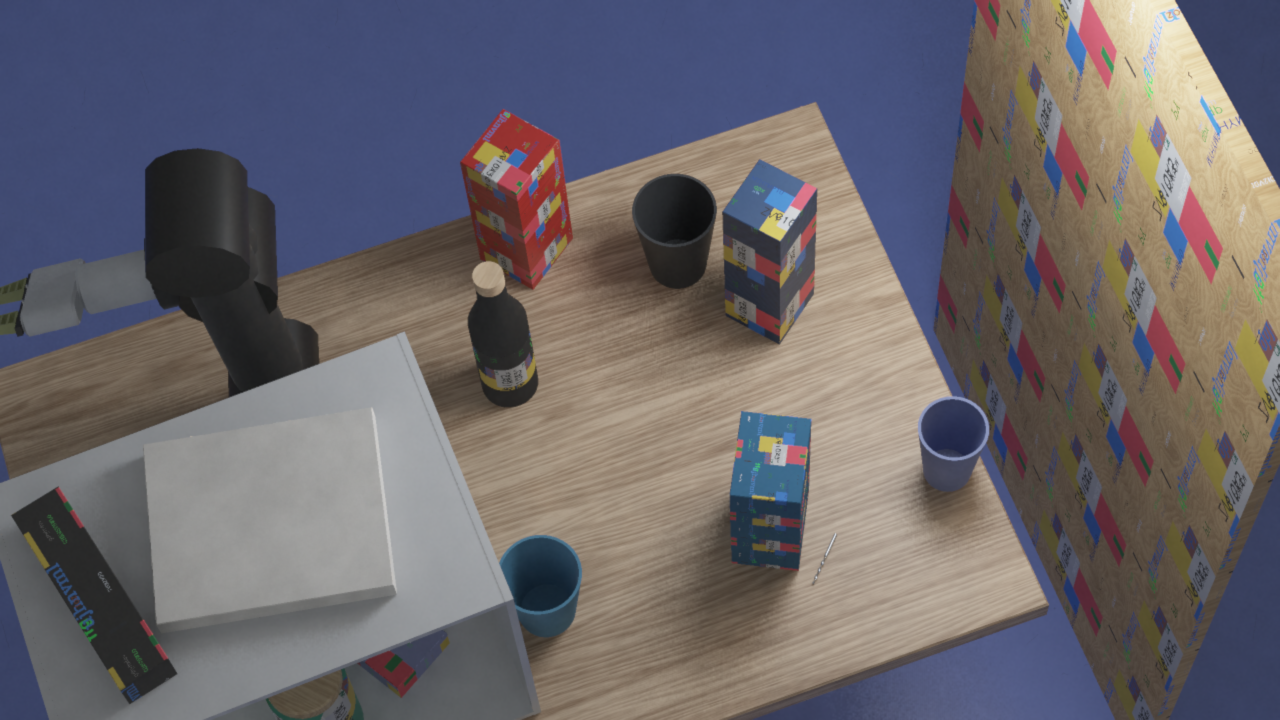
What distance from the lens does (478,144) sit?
8.256 ft

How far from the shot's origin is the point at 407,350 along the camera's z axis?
230.1 cm

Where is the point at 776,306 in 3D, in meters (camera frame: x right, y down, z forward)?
(0.139, -0.055, 2.551)

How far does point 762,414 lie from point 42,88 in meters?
1.650

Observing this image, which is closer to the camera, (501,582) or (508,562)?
(501,582)

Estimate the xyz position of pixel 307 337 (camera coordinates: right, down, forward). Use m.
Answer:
(-0.334, -0.023, 2.507)

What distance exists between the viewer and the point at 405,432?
2.263m

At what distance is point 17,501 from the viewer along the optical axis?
2.250m

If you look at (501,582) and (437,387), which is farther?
(437,387)

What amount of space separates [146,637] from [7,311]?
56.80 inches

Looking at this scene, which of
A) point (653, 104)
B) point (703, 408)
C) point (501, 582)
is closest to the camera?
point (501, 582)

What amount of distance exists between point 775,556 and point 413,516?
0.426 metres

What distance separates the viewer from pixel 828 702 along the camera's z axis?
10.372 ft

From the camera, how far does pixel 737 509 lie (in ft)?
7.842

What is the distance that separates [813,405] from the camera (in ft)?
8.495

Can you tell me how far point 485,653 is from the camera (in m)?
2.474

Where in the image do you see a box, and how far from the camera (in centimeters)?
(94,595), 216.2 centimeters

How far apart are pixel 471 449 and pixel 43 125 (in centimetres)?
131.2
